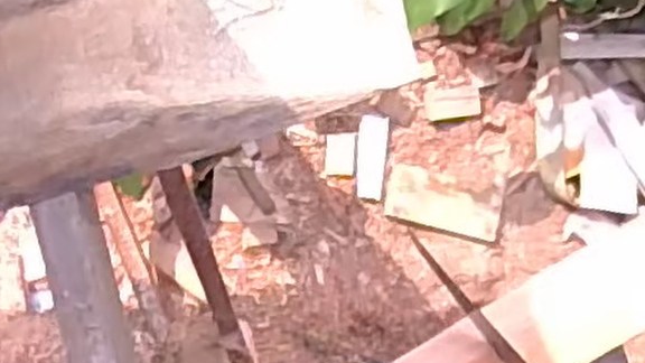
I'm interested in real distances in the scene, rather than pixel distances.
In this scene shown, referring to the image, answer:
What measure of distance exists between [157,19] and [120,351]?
239mm

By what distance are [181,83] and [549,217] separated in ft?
2.720

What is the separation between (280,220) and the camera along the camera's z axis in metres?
1.330

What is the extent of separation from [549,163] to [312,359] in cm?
44.2

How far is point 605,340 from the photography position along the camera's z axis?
55.5cm

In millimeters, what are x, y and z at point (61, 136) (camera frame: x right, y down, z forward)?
(-179, -31, 624)

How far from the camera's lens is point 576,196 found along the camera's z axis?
1291 millimetres

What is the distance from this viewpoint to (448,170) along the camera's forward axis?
131.2 centimetres

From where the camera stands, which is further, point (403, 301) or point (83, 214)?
point (403, 301)

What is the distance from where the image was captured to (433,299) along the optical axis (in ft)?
4.101

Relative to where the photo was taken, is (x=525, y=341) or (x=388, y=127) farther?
(x=388, y=127)

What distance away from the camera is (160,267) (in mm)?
1346

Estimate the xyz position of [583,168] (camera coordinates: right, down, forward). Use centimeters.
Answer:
(38.1, -1.9, 129.9)

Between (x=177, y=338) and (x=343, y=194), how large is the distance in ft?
1.013

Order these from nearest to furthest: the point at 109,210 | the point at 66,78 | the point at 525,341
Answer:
the point at 525,341
the point at 66,78
the point at 109,210

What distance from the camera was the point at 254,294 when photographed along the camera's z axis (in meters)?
1.287

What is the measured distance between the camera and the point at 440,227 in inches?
50.66

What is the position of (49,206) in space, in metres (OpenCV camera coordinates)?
(-0.189, 0.017, 0.635)

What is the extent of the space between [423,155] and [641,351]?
1.396 feet

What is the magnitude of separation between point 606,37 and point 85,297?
1.007 metres

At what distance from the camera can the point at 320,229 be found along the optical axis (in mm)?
1311

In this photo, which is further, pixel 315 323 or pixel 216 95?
pixel 315 323

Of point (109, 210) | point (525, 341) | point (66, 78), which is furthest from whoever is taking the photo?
point (109, 210)
